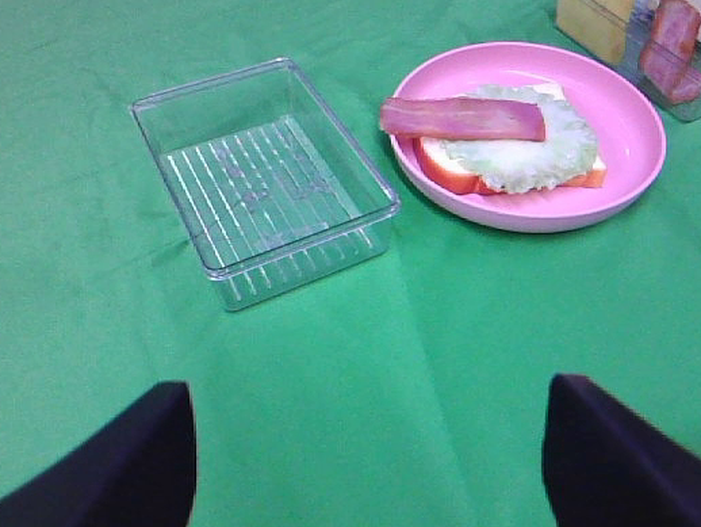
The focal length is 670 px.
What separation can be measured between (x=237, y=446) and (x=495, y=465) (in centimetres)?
14.4

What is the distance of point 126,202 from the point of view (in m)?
0.504

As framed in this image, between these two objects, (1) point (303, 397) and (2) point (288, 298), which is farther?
(2) point (288, 298)

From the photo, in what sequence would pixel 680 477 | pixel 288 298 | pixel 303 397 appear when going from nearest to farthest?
pixel 680 477 < pixel 303 397 < pixel 288 298

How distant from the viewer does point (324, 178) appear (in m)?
0.517

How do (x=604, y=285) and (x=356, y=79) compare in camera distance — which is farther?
(x=356, y=79)

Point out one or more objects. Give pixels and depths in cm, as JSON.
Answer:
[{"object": "yellow cheese square", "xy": [596, 6], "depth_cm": 58.7}, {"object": "plate", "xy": [627, 157], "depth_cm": 51.5}]

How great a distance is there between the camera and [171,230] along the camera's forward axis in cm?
48.4

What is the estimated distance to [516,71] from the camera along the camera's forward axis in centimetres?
57.7

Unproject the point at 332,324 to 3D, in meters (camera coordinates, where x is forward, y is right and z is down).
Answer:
(0.430, -0.012, 0.039)

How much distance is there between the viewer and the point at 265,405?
0.395 m

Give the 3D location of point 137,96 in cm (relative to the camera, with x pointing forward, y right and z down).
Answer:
(58.7, -18.5, -14.5)

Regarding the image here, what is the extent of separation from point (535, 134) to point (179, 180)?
0.274m

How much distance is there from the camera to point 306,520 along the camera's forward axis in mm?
353

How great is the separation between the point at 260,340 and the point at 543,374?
0.175 meters

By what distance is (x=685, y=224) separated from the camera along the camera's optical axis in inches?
18.93

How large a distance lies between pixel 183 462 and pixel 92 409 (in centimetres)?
31.1

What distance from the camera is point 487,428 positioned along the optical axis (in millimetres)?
382
